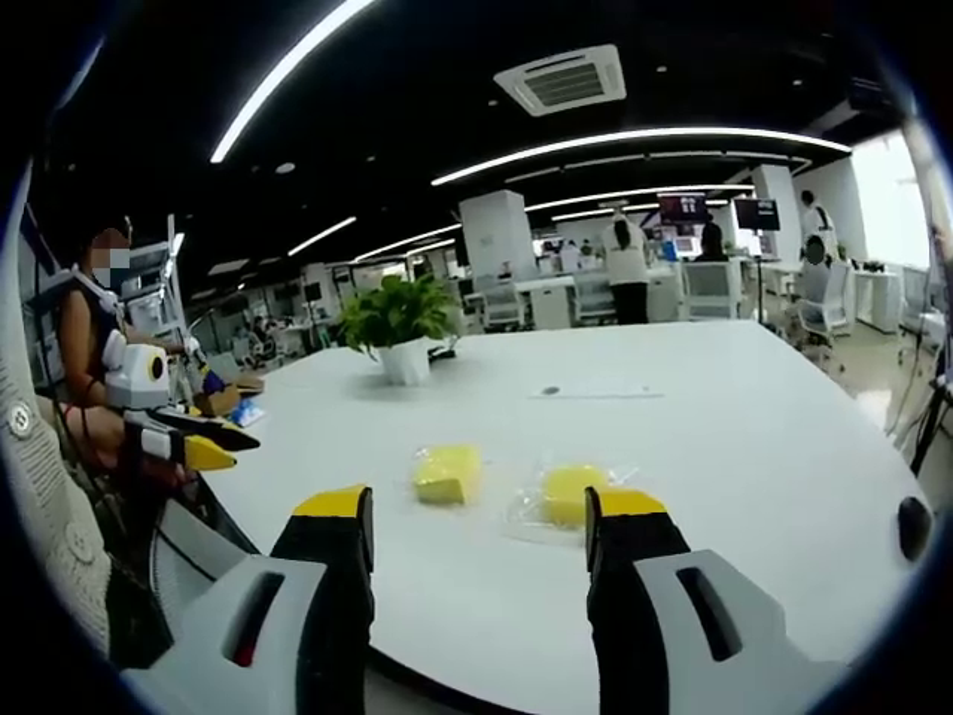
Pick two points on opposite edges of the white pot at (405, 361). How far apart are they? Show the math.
True span ≈ 13.7 cm
Opposite edges: (384, 369), (428, 359)
Span in the image = √((428 - 384)² + (369 - 359)²) = 45 px
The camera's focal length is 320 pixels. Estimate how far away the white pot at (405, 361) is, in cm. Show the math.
Distance from the camera = focal length × true span / span in the image = 320 × 13.7 / 45 = 97.4 cm
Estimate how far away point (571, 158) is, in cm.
442.9
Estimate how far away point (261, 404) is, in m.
1.01
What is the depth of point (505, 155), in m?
3.60
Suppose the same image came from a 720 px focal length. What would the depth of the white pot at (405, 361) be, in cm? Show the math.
Distance from the camera = focal length × true span / span in the image = 720 × 13.7 / 45 = 219.2 cm
